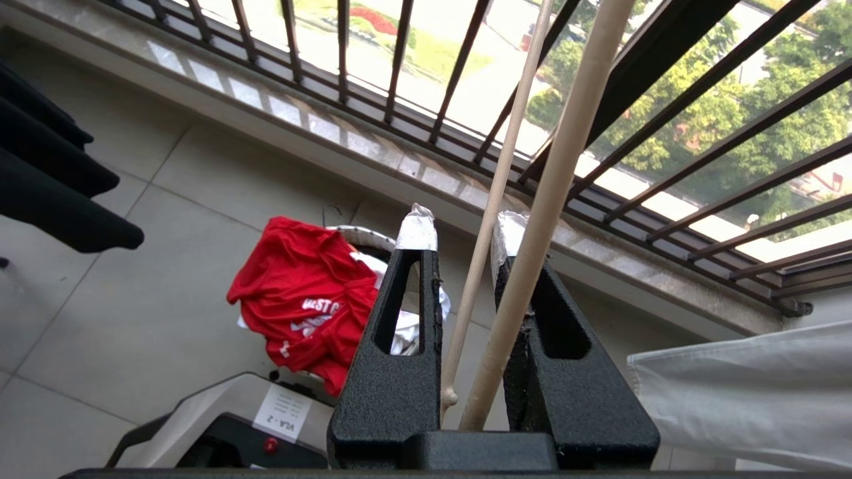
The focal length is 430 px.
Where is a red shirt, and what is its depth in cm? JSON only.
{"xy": [302, 300], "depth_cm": 92.8}
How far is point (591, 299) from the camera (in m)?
1.448
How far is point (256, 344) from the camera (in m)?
1.251
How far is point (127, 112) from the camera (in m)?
1.381
